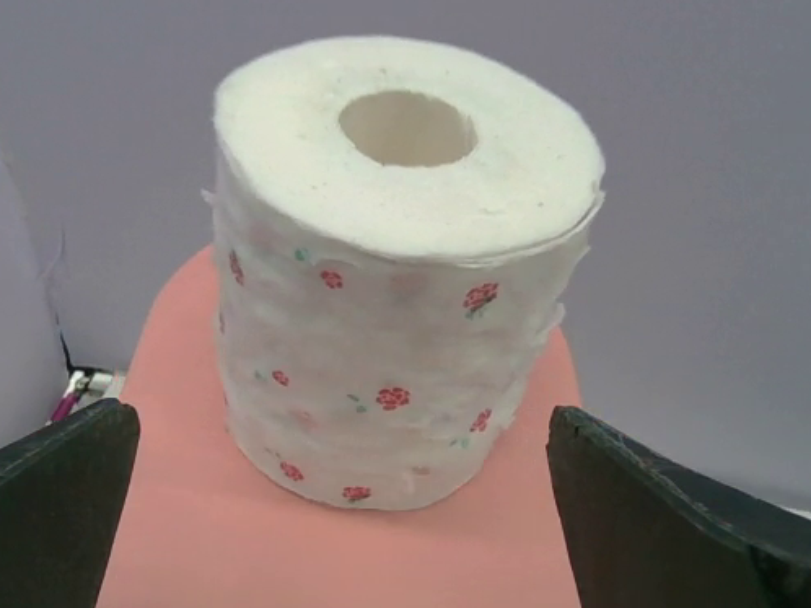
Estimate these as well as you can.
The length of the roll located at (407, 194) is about 150 mm.
